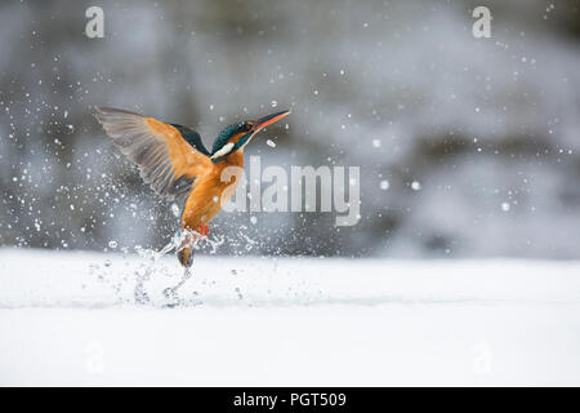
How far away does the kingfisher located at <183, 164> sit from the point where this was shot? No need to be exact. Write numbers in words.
five hundred forty-one millimetres
